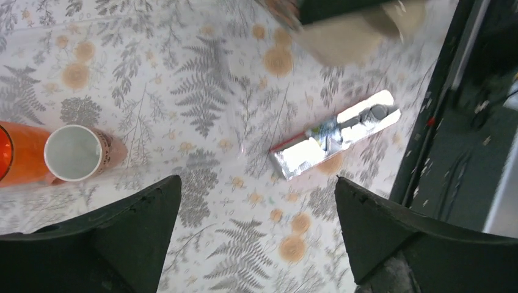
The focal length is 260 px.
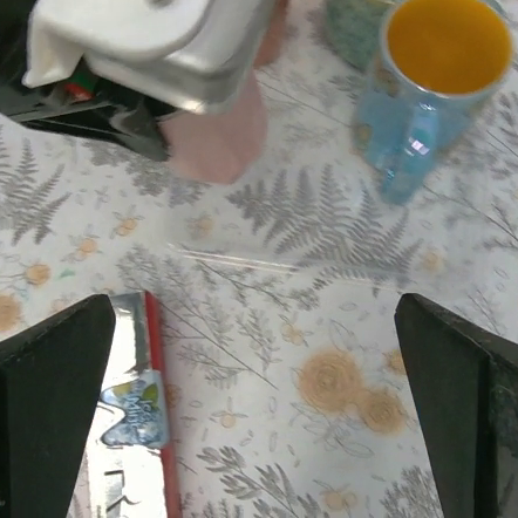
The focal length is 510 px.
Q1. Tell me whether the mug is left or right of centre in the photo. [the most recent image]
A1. right

